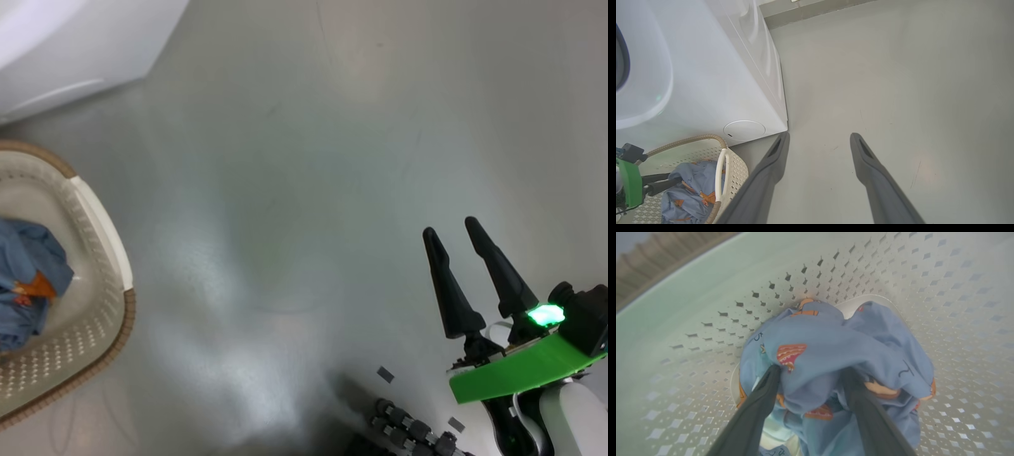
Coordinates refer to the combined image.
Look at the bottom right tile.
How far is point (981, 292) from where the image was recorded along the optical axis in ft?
0.59

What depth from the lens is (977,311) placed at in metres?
0.18

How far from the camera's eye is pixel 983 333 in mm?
183

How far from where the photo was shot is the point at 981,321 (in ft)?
0.59

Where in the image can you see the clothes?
(833, 338)

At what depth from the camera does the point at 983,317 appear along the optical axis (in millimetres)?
182
